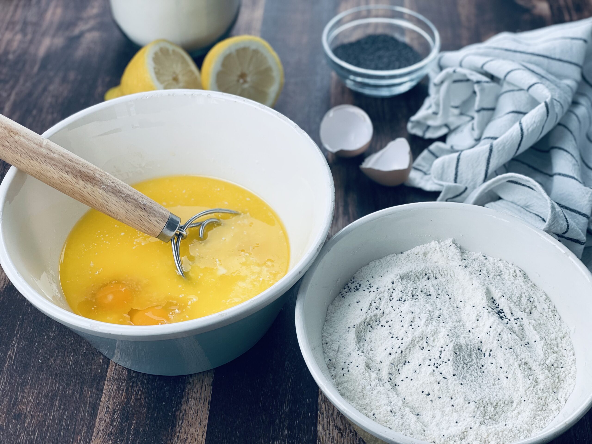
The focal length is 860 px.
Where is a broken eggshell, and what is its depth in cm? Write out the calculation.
Pixel: (346, 131)
Edges: (321, 124), (371, 138)
Apparent size = √((371 − 321)² + (138 − 124)²) = 52 px
Actual size ≈ 4.3 cm
Distance from the camera = focal length × actual size ÷ apparent size = 860 × 4.3 ÷ 52 = 71.1 cm
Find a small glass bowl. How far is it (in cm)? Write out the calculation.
Pixel: (388, 26)
Edges: (323, 44), (439, 50)
Apparent size = √((439 − 323)² + (50 − 44)²) = 116 px
Actual size ≈ 10.7 cm
Distance from the camera = focal length × actual size ÷ apparent size = 860 × 10.7 ÷ 116 = 79.3 cm
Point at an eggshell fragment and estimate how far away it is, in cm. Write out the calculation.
Pixel: (389, 163)
Edges: (369, 177), (410, 149)
Apparent size = √((410 − 369)² + (177 − 149)²) = 50 px
Actual size ≈ 3.9 cm
Distance from the camera = focal length × actual size ÷ apparent size = 860 × 3.9 ÷ 50 = 67.1 cm
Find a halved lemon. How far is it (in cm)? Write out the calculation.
Pixel: (158, 70)
Edges: (105, 94), (193, 62)
Apparent size = √((193 − 105)² + (94 − 62)²) = 94 px
Actual size ≈ 7.7 cm
Distance from the camera = focal length × actual size ÷ apparent size = 860 × 7.7 ÷ 94 = 70.4 cm
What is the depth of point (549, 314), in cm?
56.8
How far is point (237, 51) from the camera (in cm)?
70.7
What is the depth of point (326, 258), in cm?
56.8
